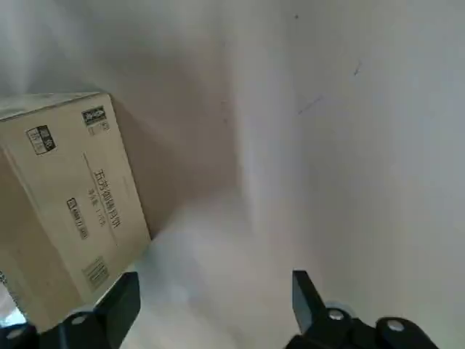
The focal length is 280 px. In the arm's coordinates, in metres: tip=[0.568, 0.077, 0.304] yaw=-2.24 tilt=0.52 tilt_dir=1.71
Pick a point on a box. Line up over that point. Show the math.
Box: pixel (58, 211)
Where the gripper would land: (304, 122)
Offset right in the picture ~ -0.335 m
Offset up in the picture ~ -0.128 m
Picture right, in the arm's axes = (cos(yaw), sin(yaw)) = (cos(-2.24), sin(-2.24)) = (-0.620, -0.784)
Picture up, in the arm's axes = (-sin(yaw), cos(yaw)) = (0.784, -0.620)
Move = offset right * picture right + offset up * picture up = -0.335 * (-0.620, -0.784) + (-0.128) * (0.784, -0.620) = (0.107, 0.342) m
Target = tip + move = (0.568, 0.077) + (0.107, 0.342) = (0.675, 0.419) m
Distance to move = sqrt(0.107**2 + 0.342**2) = 0.358 m
Lined up before the move (within 0.02 m)? 0.358 >= 0.02, so no
